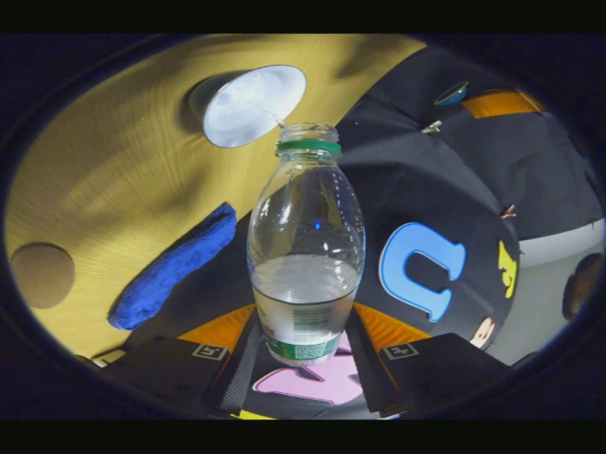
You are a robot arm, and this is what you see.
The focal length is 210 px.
I'm trying to figure out how much farther back the spot at x=326, y=108 is than the spot at x=291, y=355. Any idea? Round it. Don't use digits.
five inches

how far is it the spot at x=228, y=355 to the spot at x=326, y=108
Round it. Don't use digits.
thirteen inches

Quick check: how far is the spot at x=261, y=238 from the spot at x=291, y=355? Round it. Don't use digits.
four inches

Who's farther from the camera here, the spot at x=261, y=238 or the spot at x=205, y=180?
the spot at x=205, y=180

Tell me the distance from the camera to the spot at x=363, y=346. Round it. Don't use digits.
three inches

In the actual world, the spot at x=207, y=333 is how far from the spot at x=205, y=180? Round it. Don't use digits.
six inches

Estimate how far from the lens the spot at x=207, y=333 is. Round it. Don't use digits.
three inches

